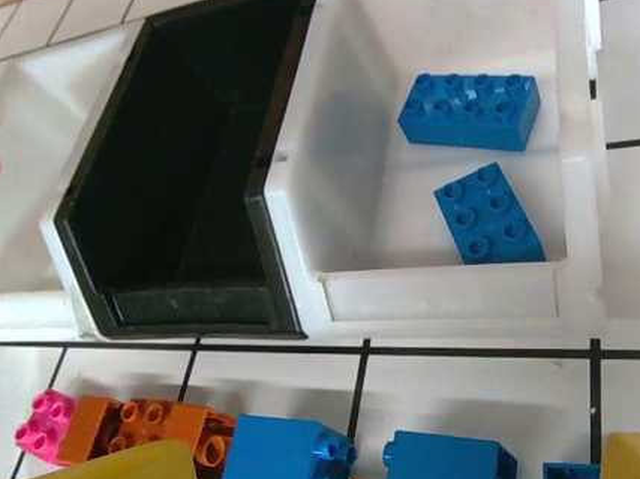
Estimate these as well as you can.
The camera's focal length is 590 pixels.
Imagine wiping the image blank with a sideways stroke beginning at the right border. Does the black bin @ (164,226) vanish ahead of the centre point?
no

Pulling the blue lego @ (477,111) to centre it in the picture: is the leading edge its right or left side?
left

